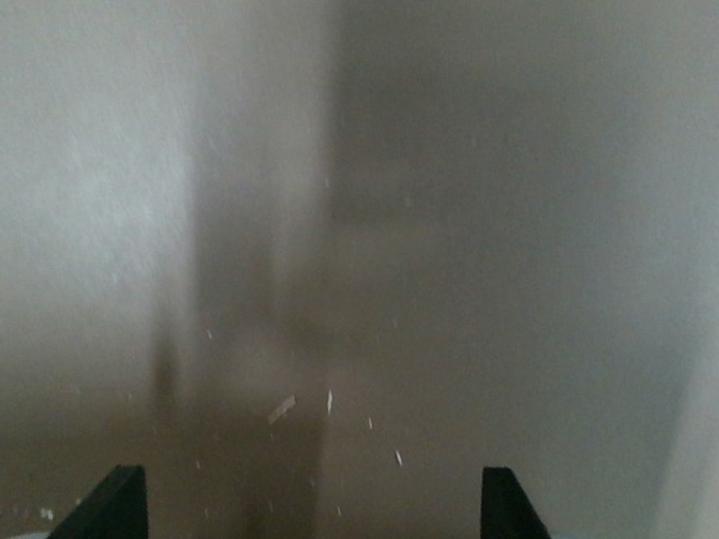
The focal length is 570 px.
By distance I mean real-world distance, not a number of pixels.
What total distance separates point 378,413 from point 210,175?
0.14 m

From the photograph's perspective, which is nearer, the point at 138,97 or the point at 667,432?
the point at 138,97

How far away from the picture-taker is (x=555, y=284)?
10.72 inches

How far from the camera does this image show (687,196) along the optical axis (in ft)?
0.89

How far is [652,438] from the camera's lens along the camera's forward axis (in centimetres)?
30.5

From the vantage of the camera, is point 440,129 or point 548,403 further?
point 548,403

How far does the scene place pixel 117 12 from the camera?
0.700ft

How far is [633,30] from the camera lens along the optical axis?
0.808 ft

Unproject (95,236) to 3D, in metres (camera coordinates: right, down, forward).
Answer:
(-0.109, -0.014, 0.233)

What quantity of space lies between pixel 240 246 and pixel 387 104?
0.09 meters

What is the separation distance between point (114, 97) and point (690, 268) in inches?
10.82

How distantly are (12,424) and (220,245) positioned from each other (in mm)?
124

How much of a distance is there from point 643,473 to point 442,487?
0.374 feet

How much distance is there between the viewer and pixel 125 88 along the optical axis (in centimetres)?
22.0

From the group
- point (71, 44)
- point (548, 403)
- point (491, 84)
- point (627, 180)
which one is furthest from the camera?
point (548, 403)

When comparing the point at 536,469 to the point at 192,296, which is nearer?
the point at 192,296

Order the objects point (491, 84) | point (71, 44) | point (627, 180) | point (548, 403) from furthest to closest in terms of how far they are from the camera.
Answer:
1. point (548, 403)
2. point (627, 180)
3. point (491, 84)
4. point (71, 44)

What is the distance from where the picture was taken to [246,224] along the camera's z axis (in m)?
0.24

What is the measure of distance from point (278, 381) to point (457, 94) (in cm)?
15.0

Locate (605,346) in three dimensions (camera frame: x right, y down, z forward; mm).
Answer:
(123, 39, 285)

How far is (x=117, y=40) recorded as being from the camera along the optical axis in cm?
21.6

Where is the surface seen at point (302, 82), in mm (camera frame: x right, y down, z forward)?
(-23, -76, 231)

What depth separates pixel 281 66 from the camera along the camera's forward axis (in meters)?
0.23
